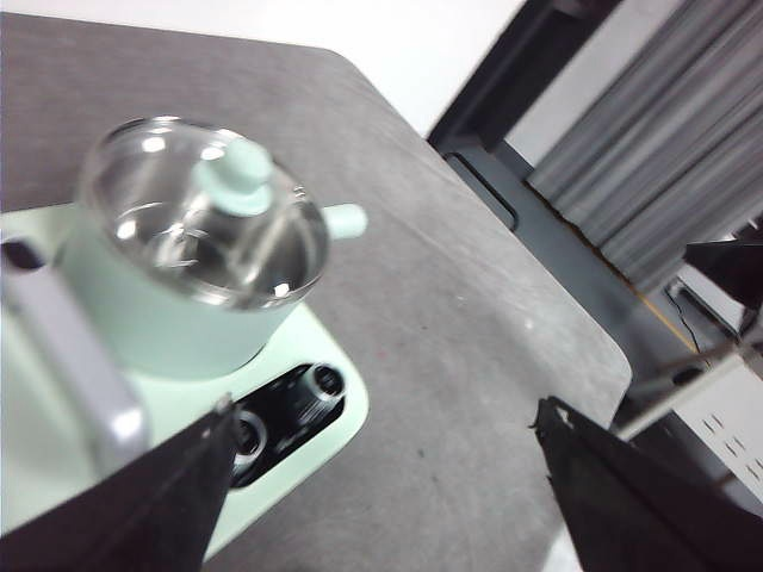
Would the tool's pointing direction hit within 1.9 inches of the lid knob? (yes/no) No.
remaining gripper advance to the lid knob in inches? 8.8 inches.
